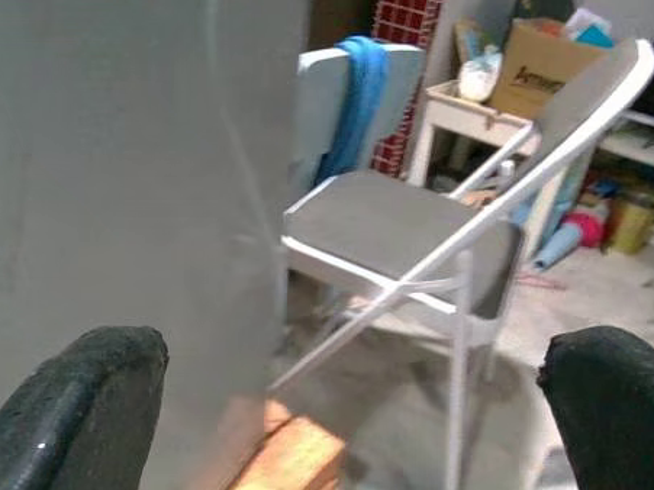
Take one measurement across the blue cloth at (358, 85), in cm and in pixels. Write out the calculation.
Real size ≈ 23.9 cm
Opposite edges: (345, 171), (366, 36)
Apparent size = √((366 − 345)² + (171 − 36)²) = 137 px
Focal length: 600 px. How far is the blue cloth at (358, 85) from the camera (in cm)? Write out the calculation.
Distance = focal length × real size / apparent size = 600 × 23.9 / 137 = 104.7 cm
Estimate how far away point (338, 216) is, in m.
0.98
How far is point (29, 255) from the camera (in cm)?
33.9
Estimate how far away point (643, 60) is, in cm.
70.7
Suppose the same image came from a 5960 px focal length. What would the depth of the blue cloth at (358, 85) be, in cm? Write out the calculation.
Distance = focal length × real size / apparent size = 5960 × 23.9 / 137 = 1039.7 cm
